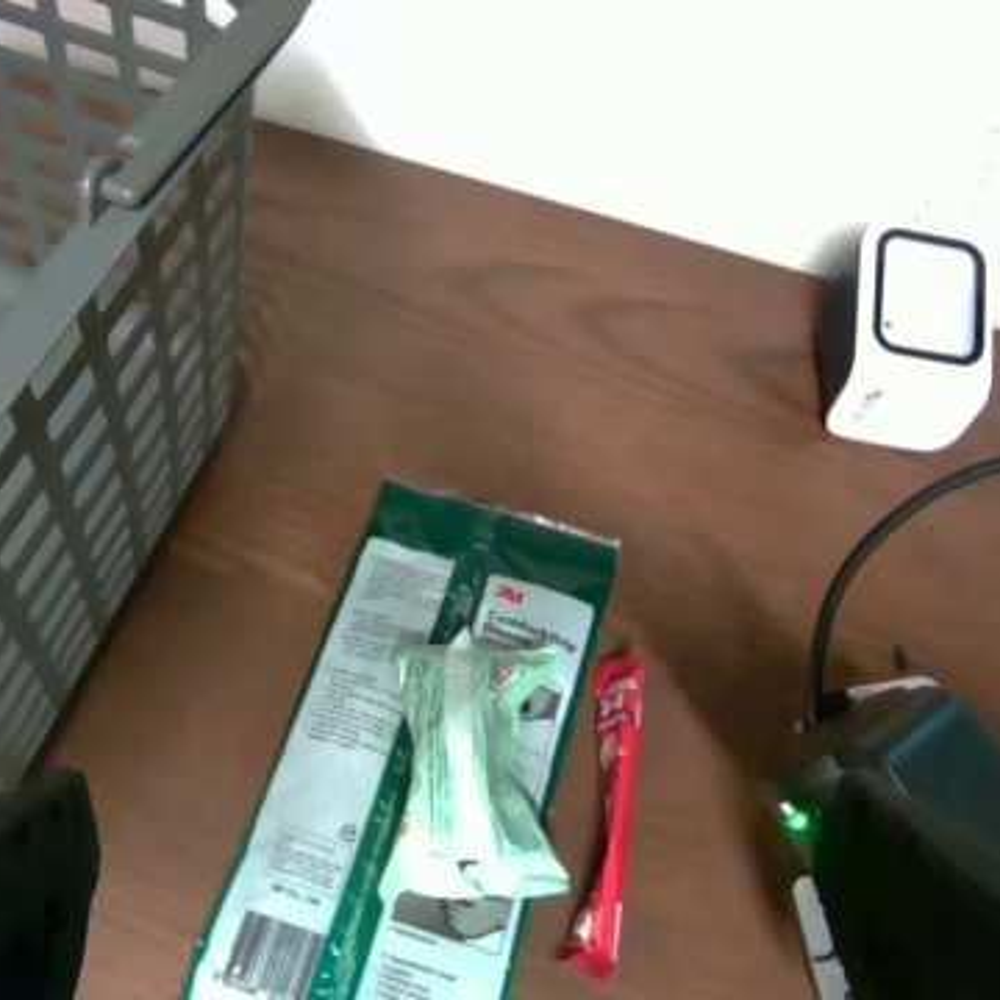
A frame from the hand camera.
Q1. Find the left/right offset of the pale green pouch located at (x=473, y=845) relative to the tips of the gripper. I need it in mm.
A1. Right 11 mm

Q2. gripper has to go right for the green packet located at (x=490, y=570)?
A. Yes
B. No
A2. A

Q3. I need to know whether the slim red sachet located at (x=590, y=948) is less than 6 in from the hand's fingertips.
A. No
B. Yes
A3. A

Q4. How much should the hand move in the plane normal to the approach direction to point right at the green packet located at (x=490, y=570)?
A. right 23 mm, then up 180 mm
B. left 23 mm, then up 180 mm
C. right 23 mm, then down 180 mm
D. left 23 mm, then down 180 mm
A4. C

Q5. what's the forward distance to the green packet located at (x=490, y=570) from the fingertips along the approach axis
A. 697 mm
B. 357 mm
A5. B

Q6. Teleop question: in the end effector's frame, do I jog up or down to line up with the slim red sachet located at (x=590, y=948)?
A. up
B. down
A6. B

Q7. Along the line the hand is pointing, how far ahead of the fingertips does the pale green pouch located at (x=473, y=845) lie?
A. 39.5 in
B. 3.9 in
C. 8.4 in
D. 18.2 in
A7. C

